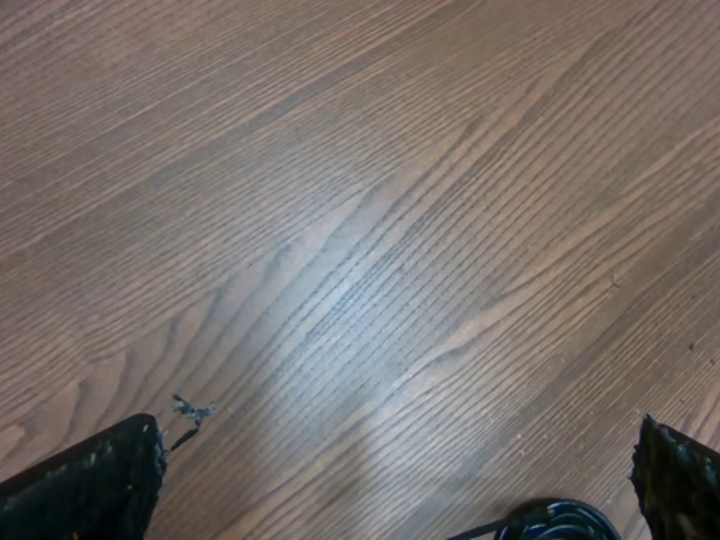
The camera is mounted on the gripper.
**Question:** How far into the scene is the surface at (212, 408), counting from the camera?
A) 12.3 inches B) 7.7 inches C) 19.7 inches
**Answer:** A

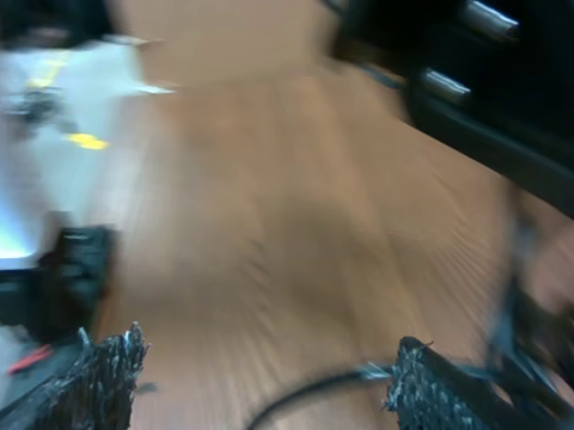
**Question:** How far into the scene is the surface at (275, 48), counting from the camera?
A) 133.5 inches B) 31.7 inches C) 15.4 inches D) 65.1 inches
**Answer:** B

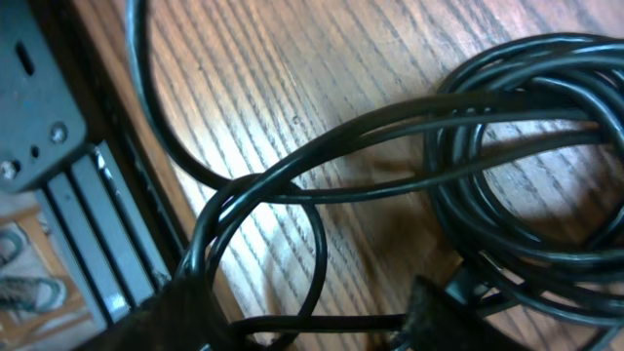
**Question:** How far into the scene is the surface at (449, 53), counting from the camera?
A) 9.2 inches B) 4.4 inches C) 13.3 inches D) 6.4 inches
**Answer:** B

